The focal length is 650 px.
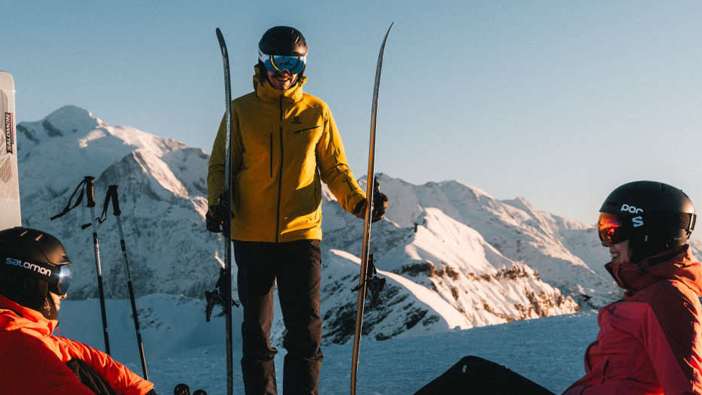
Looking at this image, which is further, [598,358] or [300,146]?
[300,146]

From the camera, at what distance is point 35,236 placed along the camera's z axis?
2.21 m

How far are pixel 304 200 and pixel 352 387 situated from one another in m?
1.17

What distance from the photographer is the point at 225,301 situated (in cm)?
373

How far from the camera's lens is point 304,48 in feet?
12.8

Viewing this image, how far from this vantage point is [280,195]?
3.86m

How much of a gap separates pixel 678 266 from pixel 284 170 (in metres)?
2.19

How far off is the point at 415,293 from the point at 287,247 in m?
39.5

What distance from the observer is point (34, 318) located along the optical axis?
6.80ft

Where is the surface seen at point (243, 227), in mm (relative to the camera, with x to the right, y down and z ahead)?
(-655, 186, 3882)

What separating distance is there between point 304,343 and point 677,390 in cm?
211

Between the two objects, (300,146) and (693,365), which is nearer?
(693,365)

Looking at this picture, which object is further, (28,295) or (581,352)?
(581,352)

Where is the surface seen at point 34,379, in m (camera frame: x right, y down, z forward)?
(-0.96, 0.55, 1.86)

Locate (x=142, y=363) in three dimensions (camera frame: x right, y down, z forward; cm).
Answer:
(-145, 116, 434)

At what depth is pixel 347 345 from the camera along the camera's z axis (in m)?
7.51

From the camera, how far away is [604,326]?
258 cm

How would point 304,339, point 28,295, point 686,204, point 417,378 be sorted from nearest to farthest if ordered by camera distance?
point 28,295 < point 686,204 < point 304,339 < point 417,378

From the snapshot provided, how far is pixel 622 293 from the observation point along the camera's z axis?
2492 mm

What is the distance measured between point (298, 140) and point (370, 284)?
99 centimetres

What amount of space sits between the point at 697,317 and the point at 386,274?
164 ft

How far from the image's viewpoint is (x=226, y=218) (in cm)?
379

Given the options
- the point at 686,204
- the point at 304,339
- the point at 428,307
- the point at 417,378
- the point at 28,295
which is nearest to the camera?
the point at 28,295
